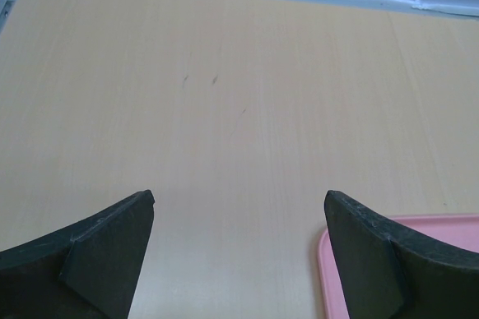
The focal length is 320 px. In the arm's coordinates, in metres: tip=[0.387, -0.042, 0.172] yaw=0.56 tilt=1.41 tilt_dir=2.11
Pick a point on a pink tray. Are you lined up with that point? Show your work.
Pink tray: at (476, 233)
Going straight down, the gripper lands at: (225, 268)
Error right in the picture: about 0.253 m
Error up in the picture: about 0.037 m
Picture right, in the arm's axes = (cos(yaw), sin(yaw)) = (cos(0.56), sin(0.56)) = (0.847, 0.531)
Picture up, in the arm's axes = (-sin(yaw), cos(yaw)) = (-0.531, 0.847)
Move = error right * picture right + error up * picture up = 0.253 * (0.847, 0.531) + 0.037 * (-0.531, 0.847) = (0.195, 0.166) m
Goal = tip + move = (0.387, -0.042) + (0.195, 0.166) = (0.582, 0.124) m
Distance to move = sqrt(0.195^2 + 0.166^2) = 0.256 m
Lined up (within 0.02 m)? 0.256 >= 0.02, so no
